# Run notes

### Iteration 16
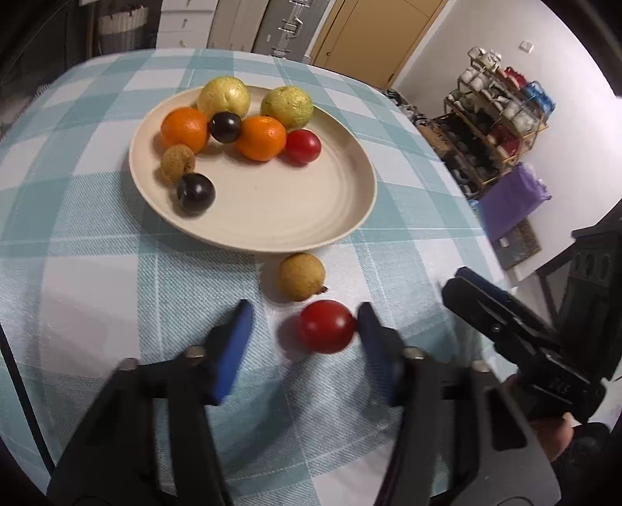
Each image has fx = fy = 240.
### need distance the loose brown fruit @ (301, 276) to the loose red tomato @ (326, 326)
0.029 metres.


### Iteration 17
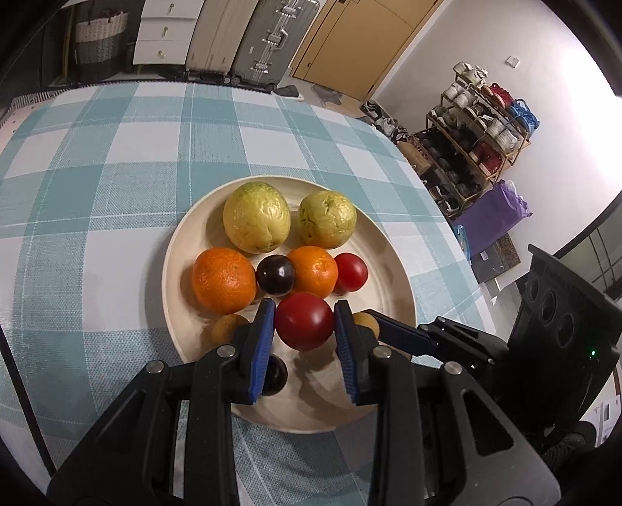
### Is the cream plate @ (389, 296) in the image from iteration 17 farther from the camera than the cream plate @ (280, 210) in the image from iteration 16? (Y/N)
Y.

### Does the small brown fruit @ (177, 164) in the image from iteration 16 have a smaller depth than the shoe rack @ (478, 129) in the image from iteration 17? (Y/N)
Y.

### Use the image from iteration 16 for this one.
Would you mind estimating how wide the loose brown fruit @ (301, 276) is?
0.027 metres.

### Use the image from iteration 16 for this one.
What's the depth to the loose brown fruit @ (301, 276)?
0.122 metres.

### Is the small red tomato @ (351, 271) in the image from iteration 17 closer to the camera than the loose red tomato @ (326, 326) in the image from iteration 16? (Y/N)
N.

